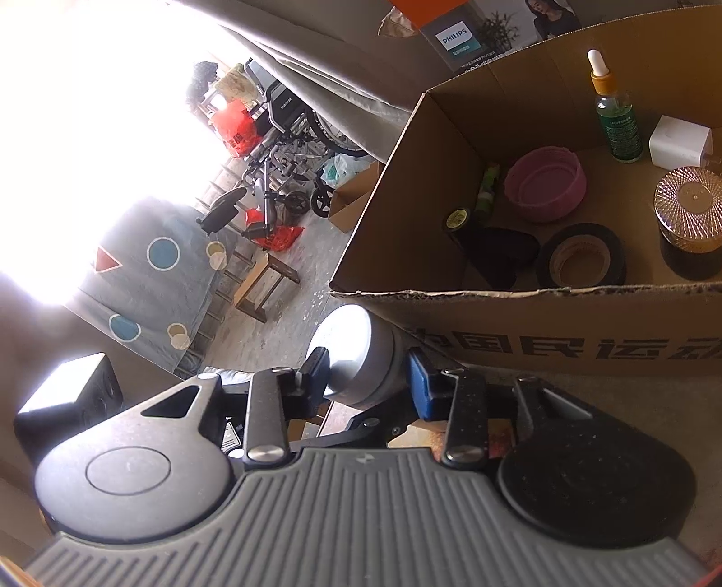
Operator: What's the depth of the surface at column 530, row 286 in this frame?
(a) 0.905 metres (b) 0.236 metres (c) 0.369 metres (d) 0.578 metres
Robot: b
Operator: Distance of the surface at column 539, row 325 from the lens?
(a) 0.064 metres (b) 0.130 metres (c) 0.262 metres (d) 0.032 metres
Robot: b
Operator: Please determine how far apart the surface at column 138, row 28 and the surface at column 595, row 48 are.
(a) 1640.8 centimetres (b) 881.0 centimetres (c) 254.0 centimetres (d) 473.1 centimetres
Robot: c
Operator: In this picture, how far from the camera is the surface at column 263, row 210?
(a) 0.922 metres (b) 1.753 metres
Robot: b
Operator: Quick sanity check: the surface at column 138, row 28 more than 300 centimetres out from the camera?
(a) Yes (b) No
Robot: b
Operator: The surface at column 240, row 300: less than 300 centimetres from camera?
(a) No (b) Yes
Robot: b
